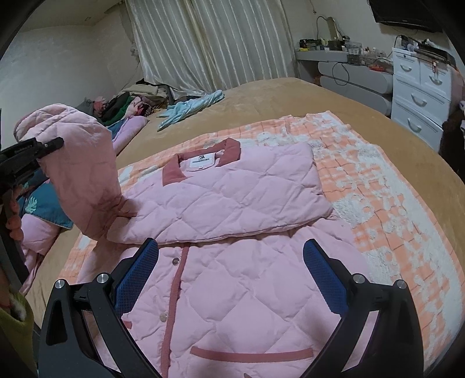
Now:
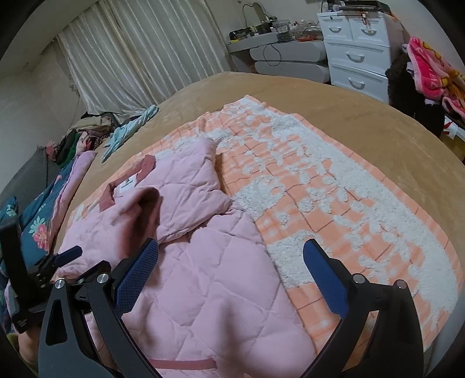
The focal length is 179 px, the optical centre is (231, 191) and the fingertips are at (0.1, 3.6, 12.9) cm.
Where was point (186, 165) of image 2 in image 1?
[296, 164]
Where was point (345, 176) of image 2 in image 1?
[413, 212]
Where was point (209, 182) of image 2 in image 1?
[318, 186]
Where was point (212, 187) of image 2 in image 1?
[319, 191]
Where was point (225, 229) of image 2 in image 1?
[332, 232]
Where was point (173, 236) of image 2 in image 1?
[280, 229]
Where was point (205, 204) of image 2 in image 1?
[316, 206]
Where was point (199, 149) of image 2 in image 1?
[305, 152]
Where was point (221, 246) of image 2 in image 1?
[327, 246]
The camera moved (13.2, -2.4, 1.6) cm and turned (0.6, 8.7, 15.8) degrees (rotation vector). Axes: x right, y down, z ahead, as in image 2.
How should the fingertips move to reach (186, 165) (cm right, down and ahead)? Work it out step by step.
Match in image 1: (296, 164)
Lens distortion: small
Without the rotation = (296, 164) rotated by (-0.6, -8.7, -15.8) degrees = (258, 155)
Parallax in x = 258 − 186 = 72 px
Pixels from centre = 258 − 231 = 27 px
Depth = (focal length × move right − pixels from centre × move ahead) / parallax = (179 × 13.2 − 27 × 1.6) / 72 = (2362.8 − 43.2) / 72 = 2319.6 / 72 = 32.2 cm
Right of the camera ≈ -8.3 cm
Down from the camera ≈ -4.7 cm
From the fingertips = (right, down, depth) − fingertips = (-8.3, -4.7, 32.2) − (0.1, 3.6, 12.9) = (-8.4, -8.3, 19.3) cm
Would closing now pinch that exact spot? no
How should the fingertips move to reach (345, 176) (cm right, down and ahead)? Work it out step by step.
Match in image 1: (413, 212)
Lens distortion: too large to triangulate
Depth by eye ≈ 23.2 cm
Right of the camera ≈ 17.4 cm
Down from the camera ≈ -2.2 cm
From the fingertips = (right, down, depth) − fingertips = (17.4, -2.2, 23.2) − (0.1, 3.6, 12.9) = (17.3, -5.8, 10.3) cm
Would closing now pinch that exact spot? no
